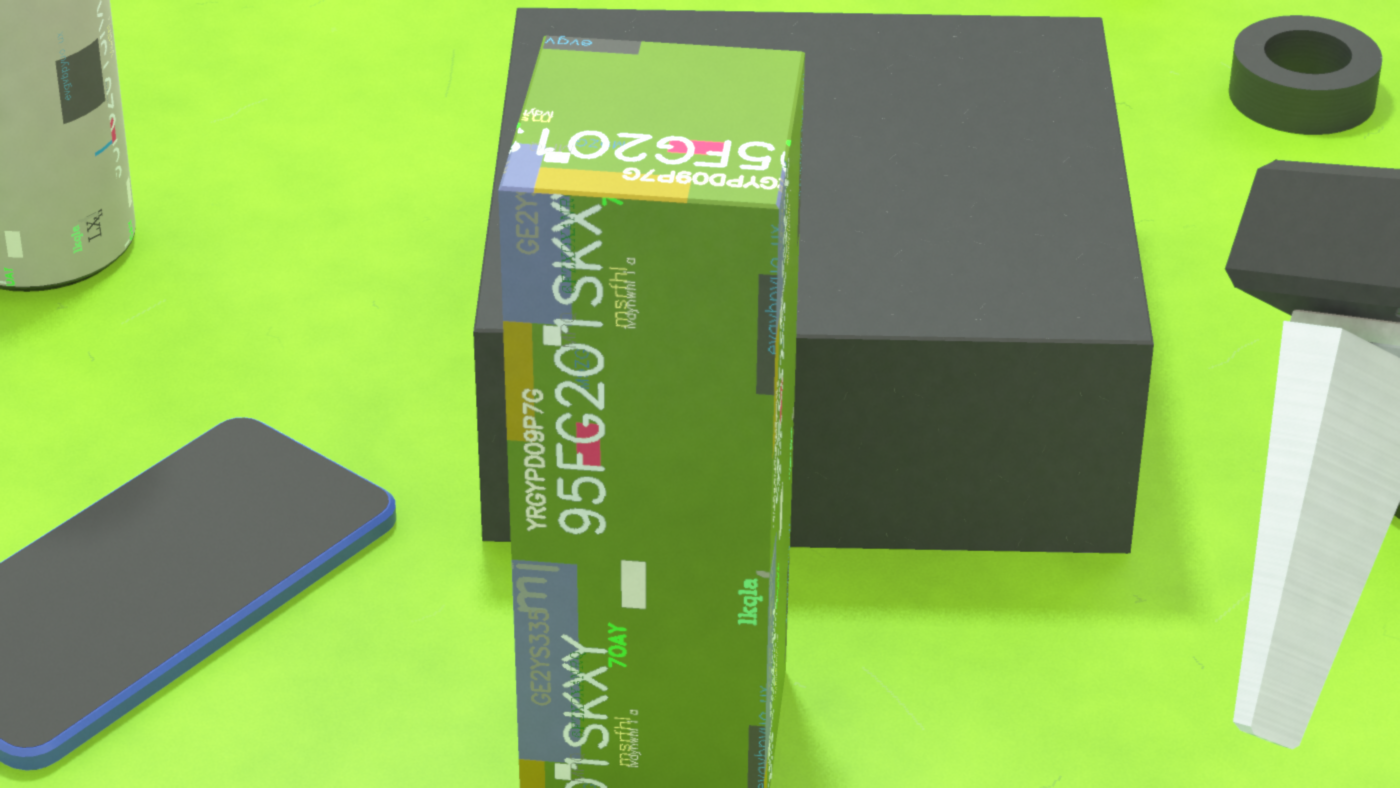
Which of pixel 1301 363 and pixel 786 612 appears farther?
pixel 786 612

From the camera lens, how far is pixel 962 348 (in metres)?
0.930

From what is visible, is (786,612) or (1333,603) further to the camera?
(786,612)

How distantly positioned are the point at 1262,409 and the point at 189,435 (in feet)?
1.123

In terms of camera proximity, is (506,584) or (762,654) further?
(506,584)

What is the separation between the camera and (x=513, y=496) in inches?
31.92

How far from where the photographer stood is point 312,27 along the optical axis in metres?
1.225

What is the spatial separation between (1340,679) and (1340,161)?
0.282 meters

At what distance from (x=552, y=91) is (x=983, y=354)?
7.62 inches

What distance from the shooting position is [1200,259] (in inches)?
43.42

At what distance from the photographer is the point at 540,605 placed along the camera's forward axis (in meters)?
0.831

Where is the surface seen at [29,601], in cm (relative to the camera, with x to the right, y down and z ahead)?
(-19.6, 6.1, 94.0)

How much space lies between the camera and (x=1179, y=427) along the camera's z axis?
102.6cm

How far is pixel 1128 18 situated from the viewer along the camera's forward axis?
1.235m

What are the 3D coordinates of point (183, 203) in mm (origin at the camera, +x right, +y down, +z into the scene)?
(-181, -67, 1126)

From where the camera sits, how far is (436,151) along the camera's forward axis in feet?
3.789

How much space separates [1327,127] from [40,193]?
1.502 ft

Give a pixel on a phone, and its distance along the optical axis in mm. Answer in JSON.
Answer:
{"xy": [167, 578], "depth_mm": 949}
